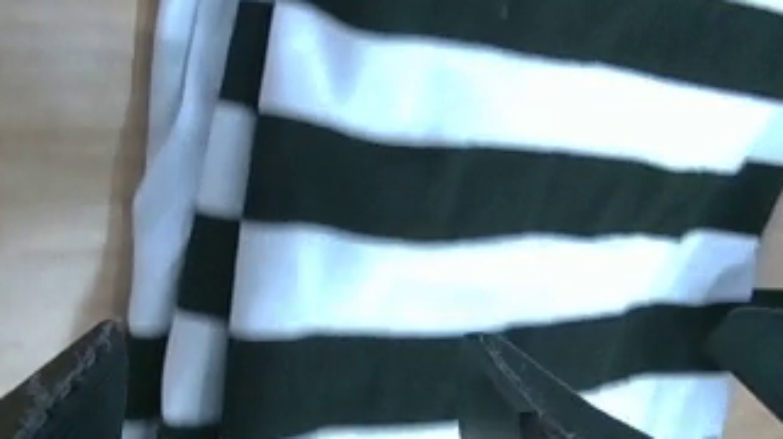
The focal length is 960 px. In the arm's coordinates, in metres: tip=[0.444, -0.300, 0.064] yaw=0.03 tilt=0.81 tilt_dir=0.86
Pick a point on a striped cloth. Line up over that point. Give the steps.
Striped cloth: pixel (493, 64)
Going straight down, the gripper lands at: (224, 302)
Offset right in the picture: about 0.055 m
Offset up in the picture: about 0.037 m
Picture right, in the arm's axes = (cos(yaw), sin(yaw)) = (cos(0.03), sin(0.03)) = (1.000, 0.030)
Picture up, in the arm's axes = (-sin(yaw), cos(yaw)) = (-0.030, 1.000)
Move = offset right * picture right + offset up * picture up = 0.055 * (1.000, 0.030) + 0.037 * (-0.030, 1.000) = (0.054, 0.039) m
Goal = tip + move = (0.444, -0.300) + (0.054, 0.039) = (0.498, -0.261) m
Distance to move = sqrt(0.054^2 + 0.039^2) = 0.067 m
Already lined up (within 0.02 m)? 0.067 >= 0.02, so no
